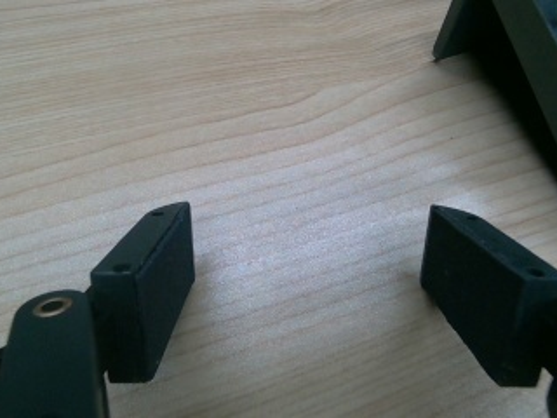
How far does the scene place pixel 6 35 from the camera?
0.157m

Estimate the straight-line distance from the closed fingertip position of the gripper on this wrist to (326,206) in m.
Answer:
0.013

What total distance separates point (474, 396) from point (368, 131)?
8.6cm

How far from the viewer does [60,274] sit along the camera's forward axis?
0.107m

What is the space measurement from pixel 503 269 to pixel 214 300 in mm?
71

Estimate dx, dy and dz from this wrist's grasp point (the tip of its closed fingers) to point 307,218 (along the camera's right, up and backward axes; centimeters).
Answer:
(0.1, 0.5, -0.4)

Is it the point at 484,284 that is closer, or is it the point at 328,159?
the point at 484,284

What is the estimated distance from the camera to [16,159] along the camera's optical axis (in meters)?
0.126

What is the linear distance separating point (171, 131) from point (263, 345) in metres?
0.079

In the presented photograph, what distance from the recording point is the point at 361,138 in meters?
0.133

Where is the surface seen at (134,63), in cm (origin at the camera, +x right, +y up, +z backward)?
(-5.8, 5.8, -15.0)

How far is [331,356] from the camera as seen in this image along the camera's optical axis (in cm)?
9.9

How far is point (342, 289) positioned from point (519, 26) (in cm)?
9.7

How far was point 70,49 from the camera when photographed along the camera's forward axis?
0.503ft

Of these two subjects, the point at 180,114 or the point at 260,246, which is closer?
the point at 260,246

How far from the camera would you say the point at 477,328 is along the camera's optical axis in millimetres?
73

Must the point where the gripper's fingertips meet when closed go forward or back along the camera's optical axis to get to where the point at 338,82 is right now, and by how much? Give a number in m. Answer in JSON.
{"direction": "forward", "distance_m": 0.033}

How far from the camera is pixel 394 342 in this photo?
101 mm

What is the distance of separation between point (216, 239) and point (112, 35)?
0.107 m

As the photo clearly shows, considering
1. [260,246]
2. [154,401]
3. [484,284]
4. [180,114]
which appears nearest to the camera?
[484,284]

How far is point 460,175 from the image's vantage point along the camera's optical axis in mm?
127

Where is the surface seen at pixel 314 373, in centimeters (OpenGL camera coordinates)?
(0.9, -4.2, -9.7)

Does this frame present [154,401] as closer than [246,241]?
Yes

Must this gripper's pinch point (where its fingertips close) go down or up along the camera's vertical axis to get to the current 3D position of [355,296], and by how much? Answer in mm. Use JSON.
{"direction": "down", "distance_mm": 17}

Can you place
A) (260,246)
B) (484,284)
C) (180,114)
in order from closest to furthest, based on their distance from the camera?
1. (484,284)
2. (260,246)
3. (180,114)

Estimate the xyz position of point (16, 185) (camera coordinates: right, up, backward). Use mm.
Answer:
(-86, 8, -121)

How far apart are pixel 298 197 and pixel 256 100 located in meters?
0.045
